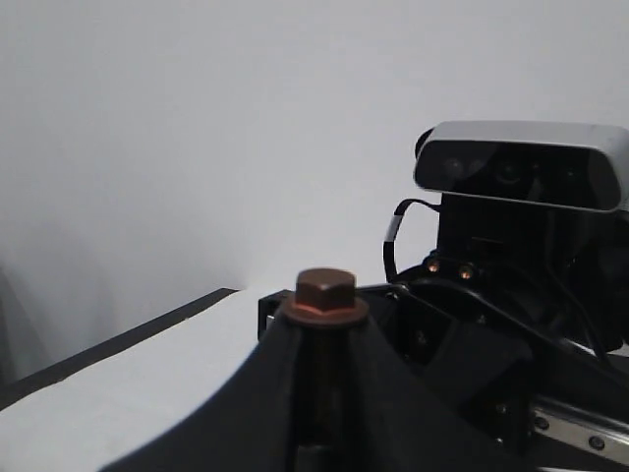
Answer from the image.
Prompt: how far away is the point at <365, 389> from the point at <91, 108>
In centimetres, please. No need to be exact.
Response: about 108 cm

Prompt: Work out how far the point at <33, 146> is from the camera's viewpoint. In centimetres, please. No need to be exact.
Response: about 112 cm

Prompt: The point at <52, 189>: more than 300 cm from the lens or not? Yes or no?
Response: no

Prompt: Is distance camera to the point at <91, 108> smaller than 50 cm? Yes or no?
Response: no

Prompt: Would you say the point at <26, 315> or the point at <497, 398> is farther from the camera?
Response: the point at <26, 315>

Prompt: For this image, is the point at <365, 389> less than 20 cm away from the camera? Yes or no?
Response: yes

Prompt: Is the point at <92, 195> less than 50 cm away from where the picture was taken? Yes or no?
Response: no

